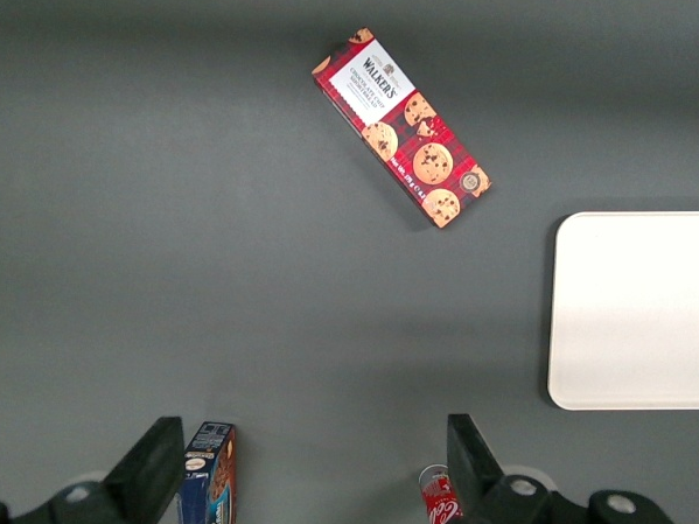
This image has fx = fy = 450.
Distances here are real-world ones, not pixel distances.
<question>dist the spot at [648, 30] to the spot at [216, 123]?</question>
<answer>They're about 55 centimeters apart.</answer>
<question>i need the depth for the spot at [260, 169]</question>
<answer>That's 58 centimeters.</answer>
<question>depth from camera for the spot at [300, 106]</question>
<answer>The depth is 57 centimeters.</answer>
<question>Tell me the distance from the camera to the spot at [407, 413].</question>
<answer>62 centimeters.</answer>
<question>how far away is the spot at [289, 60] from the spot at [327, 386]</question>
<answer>Close to 43 centimeters.</answer>
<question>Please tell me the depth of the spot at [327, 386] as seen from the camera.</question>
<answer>Estimated at 62 centimeters.</answer>
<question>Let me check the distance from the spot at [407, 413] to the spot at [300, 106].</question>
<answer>Straight line: 43 centimeters.</answer>
